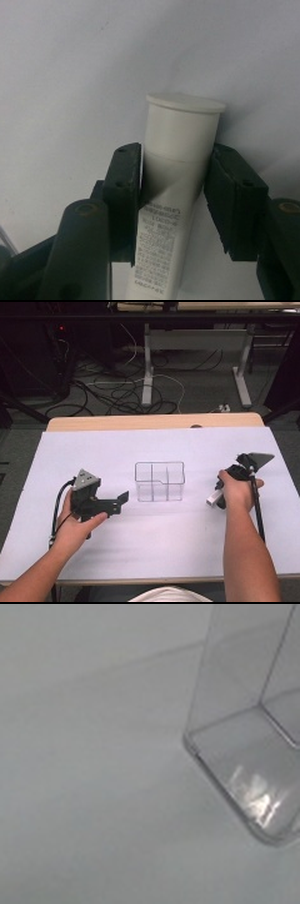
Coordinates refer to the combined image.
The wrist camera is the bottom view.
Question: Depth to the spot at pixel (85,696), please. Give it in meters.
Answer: 0.231

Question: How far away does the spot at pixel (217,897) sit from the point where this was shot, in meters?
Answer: 0.181

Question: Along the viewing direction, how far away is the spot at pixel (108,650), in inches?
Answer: 9.9

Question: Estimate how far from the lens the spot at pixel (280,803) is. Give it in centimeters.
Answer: 18.0

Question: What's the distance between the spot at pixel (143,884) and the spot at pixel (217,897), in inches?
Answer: 1.0

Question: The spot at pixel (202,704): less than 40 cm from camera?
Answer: yes

